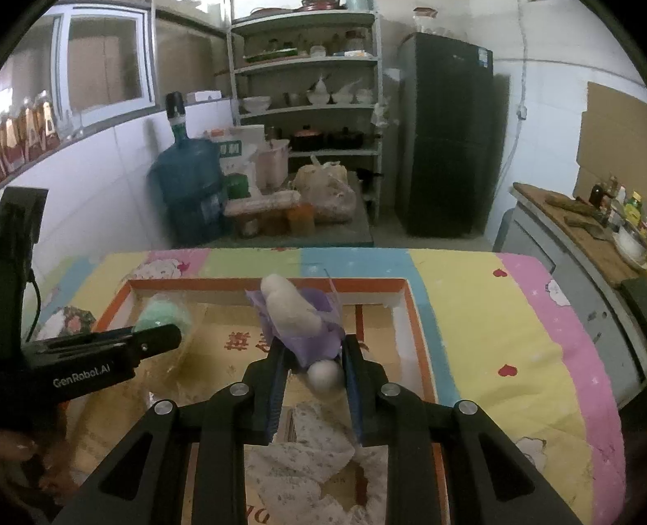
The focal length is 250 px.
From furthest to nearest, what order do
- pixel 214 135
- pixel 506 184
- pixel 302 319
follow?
1. pixel 506 184
2. pixel 214 135
3. pixel 302 319

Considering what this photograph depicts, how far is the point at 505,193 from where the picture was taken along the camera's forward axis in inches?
56.98

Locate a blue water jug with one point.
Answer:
[187,187]

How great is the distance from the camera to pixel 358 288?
0.708 ft

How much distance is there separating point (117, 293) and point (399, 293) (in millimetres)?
291

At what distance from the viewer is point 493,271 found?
261 millimetres

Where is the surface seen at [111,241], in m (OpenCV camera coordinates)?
(-0.654, -0.075, 0.580)

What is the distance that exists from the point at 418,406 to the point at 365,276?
0.668 ft

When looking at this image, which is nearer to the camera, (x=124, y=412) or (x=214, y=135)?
(x=124, y=412)

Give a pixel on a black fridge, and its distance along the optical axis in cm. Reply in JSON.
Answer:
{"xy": [444, 134], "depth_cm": 135.4}

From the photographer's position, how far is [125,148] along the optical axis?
598 mm

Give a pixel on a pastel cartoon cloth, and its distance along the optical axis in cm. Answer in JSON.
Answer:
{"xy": [488, 323], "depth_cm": 19.9}

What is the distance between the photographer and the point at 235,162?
3.555 feet

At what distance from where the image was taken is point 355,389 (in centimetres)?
7.9

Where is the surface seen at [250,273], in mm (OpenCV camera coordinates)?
(-82, 12, 279)

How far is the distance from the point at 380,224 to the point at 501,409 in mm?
1899

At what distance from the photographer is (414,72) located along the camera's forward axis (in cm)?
115.8

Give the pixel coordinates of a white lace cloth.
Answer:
(307, 459)

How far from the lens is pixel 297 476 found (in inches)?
3.65

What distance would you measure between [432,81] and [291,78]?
3.322 ft

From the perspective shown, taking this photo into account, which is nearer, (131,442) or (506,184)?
(131,442)
